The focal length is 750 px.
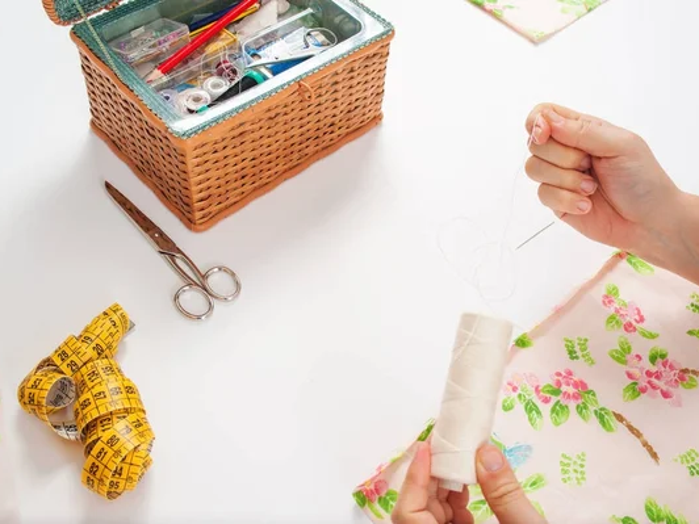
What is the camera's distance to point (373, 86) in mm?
887

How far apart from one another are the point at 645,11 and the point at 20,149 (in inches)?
36.4

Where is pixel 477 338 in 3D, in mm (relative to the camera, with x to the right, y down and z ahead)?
(103, 61, 600)

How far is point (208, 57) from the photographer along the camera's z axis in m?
0.84

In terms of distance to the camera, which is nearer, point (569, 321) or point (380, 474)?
point (380, 474)

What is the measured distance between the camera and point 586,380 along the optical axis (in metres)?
0.74

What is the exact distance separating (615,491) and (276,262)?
40 centimetres

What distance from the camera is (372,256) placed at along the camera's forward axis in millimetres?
810

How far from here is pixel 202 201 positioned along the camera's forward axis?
787 millimetres

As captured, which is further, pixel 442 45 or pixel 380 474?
pixel 442 45

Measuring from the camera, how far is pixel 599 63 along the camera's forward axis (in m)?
1.06

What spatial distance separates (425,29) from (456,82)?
0.13 m

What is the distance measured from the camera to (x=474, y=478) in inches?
23.5

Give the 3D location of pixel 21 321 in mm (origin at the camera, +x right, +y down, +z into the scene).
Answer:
(-317, 57, 724)

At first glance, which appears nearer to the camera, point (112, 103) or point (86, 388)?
point (86, 388)

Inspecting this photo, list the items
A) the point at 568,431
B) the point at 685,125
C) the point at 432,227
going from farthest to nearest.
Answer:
the point at 685,125, the point at 432,227, the point at 568,431

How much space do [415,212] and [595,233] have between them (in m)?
0.20

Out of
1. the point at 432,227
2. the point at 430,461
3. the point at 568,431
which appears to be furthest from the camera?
the point at 432,227

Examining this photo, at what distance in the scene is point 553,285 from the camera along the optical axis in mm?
815

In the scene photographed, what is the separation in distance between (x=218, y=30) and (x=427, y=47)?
0.34 meters

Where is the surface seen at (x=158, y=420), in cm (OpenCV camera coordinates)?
(-17, 14, 68)

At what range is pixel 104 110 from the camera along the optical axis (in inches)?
33.2

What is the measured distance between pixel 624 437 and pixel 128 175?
1.98 feet
